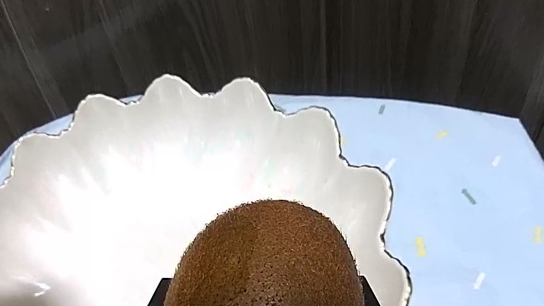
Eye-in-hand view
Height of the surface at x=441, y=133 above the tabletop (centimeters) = 0.0
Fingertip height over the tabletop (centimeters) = 9.5
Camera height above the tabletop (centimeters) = 21.6
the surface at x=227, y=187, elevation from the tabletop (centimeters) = 1.5
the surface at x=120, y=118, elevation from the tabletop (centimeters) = 5.9
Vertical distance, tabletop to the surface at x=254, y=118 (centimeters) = 5.4
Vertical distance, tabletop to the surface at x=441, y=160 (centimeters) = 0.0
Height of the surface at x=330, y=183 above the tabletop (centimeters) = 4.3
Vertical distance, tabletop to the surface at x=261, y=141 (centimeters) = 4.2
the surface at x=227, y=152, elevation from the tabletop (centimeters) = 3.2
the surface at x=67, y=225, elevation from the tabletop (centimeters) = 1.9
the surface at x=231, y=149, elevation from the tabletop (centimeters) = 3.4
